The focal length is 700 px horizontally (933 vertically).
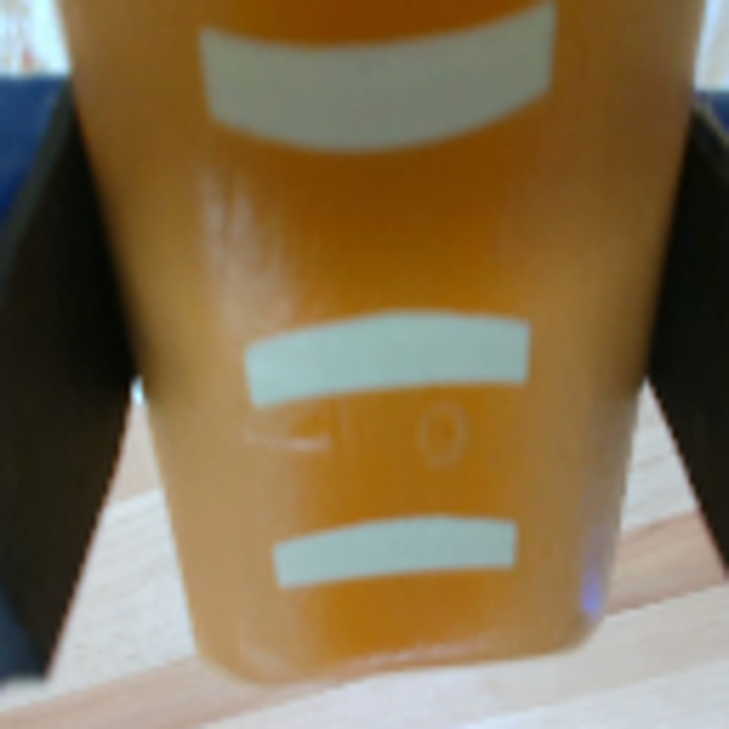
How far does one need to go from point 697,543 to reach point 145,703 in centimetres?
26.8

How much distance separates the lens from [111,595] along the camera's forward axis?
329 mm

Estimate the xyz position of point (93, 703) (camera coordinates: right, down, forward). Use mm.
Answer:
(-138, 129, 360)

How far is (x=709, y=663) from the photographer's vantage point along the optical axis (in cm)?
32.7

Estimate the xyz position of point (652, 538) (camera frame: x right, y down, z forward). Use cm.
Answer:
(12.1, 5.6, 30.0)

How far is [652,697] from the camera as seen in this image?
0.34 meters

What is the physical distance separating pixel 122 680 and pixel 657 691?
259mm

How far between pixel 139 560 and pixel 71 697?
0.280 ft

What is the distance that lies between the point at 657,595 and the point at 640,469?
0.177 ft

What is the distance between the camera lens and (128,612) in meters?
0.33

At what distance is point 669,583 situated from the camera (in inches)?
12.16

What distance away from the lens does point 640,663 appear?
0.33m

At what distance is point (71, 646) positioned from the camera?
1.128 ft

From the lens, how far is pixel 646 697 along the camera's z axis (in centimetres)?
33.8

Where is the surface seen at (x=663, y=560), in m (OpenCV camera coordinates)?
(0.128, 0.064, 0.304)

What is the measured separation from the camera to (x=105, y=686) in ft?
1.16
